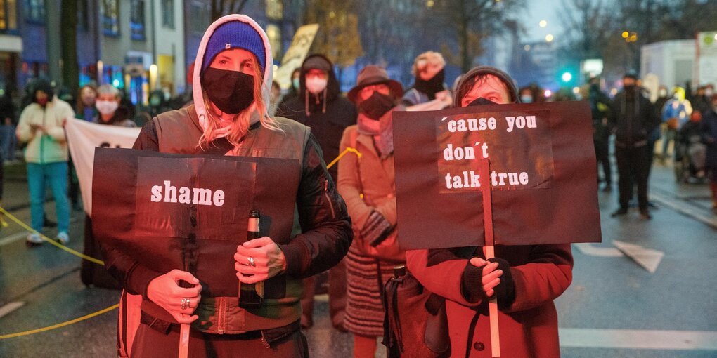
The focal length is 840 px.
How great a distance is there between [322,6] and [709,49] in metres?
22.7

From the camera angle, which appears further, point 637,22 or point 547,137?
point 637,22

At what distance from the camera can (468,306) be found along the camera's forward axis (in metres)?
3.13

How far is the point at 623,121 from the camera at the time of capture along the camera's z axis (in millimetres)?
13102

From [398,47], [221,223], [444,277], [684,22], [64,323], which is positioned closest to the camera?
[221,223]

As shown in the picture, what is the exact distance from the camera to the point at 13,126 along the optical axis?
880 inches

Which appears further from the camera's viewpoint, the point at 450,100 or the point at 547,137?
the point at 450,100

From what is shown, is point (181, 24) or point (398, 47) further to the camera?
point (398, 47)

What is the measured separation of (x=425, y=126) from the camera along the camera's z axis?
3.10 m

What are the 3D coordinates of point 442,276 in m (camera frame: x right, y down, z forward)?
(0.31, 0.36, 3.12)

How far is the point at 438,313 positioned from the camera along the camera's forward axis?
324cm

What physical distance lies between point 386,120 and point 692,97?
2083cm

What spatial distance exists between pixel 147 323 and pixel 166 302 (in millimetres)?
239

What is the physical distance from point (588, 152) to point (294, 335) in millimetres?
1244

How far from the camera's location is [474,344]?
3158mm

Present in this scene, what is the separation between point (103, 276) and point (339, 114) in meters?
2.74

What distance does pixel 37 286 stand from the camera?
324 inches

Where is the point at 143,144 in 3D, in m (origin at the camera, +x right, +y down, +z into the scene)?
(-0.72, -0.11, 2.82)

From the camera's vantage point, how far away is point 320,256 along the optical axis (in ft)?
9.29

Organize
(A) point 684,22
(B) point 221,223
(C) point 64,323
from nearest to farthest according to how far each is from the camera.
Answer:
(B) point 221,223 < (C) point 64,323 < (A) point 684,22

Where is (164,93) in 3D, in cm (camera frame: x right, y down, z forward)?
(-576, -253, 2494)

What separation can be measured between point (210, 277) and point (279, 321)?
28cm

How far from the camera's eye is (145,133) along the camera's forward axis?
2.84 meters
